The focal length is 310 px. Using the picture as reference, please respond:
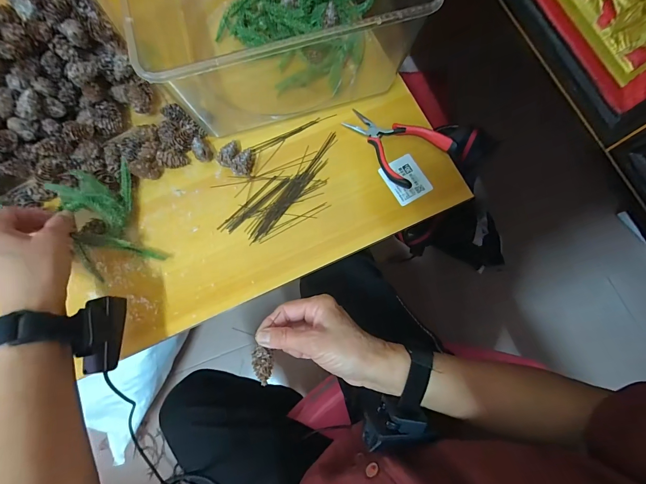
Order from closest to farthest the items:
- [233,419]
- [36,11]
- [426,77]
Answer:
[36,11]
[233,419]
[426,77]

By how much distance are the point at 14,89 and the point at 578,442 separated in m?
0.679

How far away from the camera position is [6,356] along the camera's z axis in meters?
0.234

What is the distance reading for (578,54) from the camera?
9.90 inches

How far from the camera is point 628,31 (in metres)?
0.213

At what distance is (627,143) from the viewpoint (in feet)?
0.779

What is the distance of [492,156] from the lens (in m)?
0.862

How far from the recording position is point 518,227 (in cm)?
77.7

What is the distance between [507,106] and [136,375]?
1098 mm

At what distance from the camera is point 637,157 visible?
0.237m

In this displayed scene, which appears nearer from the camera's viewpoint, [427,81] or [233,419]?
[233,419]

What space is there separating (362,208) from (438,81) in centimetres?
80.3

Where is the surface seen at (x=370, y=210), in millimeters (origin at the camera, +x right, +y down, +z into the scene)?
(61, -41, 400)

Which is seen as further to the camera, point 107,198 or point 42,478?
point 107,198

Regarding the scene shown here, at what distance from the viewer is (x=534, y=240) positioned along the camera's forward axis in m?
0.729

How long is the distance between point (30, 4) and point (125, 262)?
11.82 inches

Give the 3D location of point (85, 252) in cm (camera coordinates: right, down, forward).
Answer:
(-27.7, 1.2, 36.2)

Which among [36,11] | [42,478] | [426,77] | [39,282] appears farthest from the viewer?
[426,77]

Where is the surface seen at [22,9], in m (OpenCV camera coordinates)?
(-0.333, -0.258, 0.343)

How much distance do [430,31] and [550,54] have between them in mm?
815

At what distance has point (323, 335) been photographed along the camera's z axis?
288 mm

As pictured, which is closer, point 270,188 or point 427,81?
point 270,188

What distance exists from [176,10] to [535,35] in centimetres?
47.3
